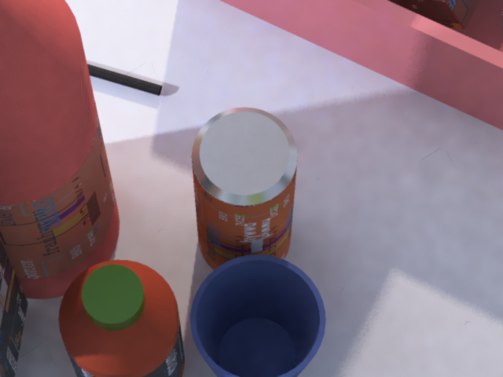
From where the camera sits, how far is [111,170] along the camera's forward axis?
94.6 centimetres

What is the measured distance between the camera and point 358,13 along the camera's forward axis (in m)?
0.913

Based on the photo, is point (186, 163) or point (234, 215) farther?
point (186, 163)

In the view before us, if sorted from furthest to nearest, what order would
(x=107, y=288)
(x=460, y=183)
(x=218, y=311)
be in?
(x=460, y=183) > (x=218, y=311) > (x=107, y=288)

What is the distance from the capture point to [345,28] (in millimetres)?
937

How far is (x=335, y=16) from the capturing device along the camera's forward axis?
0.929m

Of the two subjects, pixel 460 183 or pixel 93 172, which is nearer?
pixel 93 172

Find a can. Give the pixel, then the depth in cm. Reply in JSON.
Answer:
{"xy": [244, 185], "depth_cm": 80.0}

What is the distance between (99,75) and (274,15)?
0.110 metres

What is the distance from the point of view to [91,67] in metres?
0.962

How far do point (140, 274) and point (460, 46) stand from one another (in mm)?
224

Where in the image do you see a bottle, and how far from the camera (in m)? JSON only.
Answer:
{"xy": [122, 323], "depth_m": 0.781}

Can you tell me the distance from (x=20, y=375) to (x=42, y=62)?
26.7 centimetres

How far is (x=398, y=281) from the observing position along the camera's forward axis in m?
0.923

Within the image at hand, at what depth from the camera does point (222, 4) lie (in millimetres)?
985

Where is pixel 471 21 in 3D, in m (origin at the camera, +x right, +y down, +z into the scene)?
(0.133, -0.101, 0.978)

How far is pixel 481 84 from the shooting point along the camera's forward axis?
0.917 m

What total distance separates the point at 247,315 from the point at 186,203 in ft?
0.258

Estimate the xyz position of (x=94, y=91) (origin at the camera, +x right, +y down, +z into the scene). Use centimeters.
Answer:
(-9.3, -5.8, 96.4)
